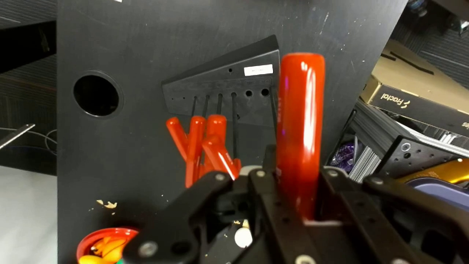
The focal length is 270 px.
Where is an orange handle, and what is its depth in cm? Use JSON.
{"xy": [303, 65], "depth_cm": 12.0}
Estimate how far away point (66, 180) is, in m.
0.528
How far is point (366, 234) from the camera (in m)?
0.080
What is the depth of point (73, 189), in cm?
53.8
